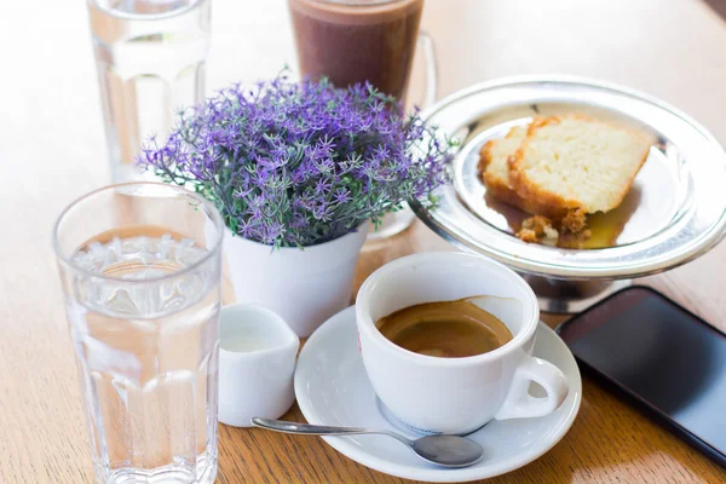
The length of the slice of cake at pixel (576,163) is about 91 mm.
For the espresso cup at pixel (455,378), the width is 88 mm.
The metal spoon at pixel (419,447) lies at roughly 655 mm from the camera.
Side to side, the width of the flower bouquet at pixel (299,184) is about 154 mm.
